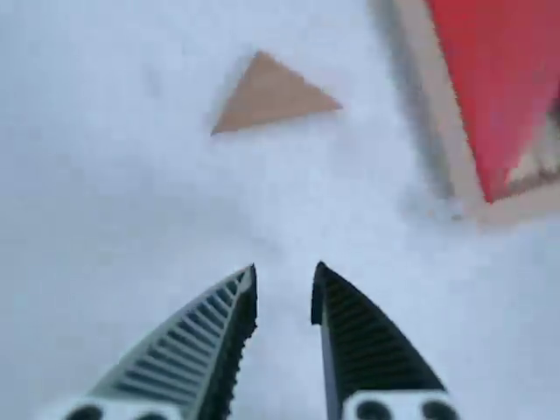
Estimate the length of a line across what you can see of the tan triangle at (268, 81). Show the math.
Physical size: about 2.4 cm
Endpoints: (263, 52), (277, 122)
Size in pixels = sqrt((277 - 263)^2 + (122 - 52)^2) = 71 px
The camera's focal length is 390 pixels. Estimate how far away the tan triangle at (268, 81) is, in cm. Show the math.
Distance from the camera = focal length * physical size / size in pixels = 390 * 2.4 / 71 = 13.2 cm
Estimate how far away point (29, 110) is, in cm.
15.5
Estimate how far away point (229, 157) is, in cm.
15.4
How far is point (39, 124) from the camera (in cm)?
15.6
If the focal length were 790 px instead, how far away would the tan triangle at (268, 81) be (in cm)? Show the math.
Distance from the camera = focal length * physical size / size in pixels = 790 * 2.4 / 71 = 26.7 cm
